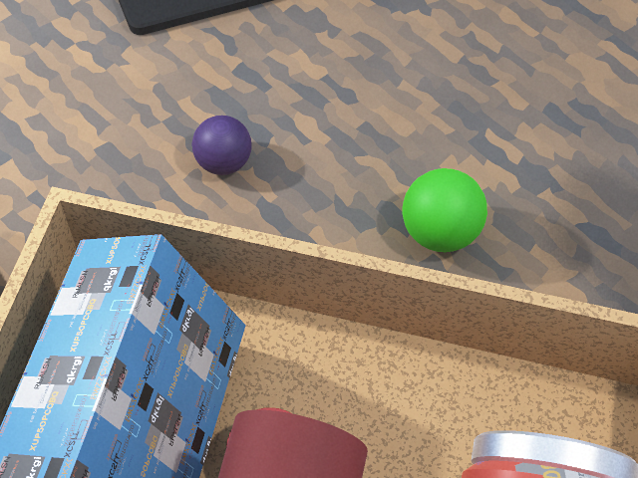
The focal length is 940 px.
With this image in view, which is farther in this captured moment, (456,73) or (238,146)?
(456,73)

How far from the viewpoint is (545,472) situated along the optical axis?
17.16 inches

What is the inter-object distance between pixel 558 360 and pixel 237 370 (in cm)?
20.4

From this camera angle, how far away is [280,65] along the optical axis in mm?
744

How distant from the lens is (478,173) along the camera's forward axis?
0.695m

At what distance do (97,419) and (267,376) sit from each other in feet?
0.517

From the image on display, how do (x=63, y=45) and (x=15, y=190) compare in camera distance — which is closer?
(x=15, y=190)

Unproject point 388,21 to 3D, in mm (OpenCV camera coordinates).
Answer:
(57, -178, 773)

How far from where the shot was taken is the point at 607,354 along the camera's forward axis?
22.93 inches

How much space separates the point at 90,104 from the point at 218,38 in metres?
0.118

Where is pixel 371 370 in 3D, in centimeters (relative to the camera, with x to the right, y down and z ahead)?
(3.3, 8.5, 60.5)

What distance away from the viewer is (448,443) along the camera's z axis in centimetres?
58.2

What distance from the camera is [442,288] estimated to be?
0.562 m

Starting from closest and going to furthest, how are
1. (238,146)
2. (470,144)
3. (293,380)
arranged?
(293,380)
(238,146)
(470,144)

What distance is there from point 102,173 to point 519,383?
0.328m

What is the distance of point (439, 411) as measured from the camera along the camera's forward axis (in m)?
0.593

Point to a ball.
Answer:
(221, 144)

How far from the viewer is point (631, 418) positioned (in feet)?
1.955
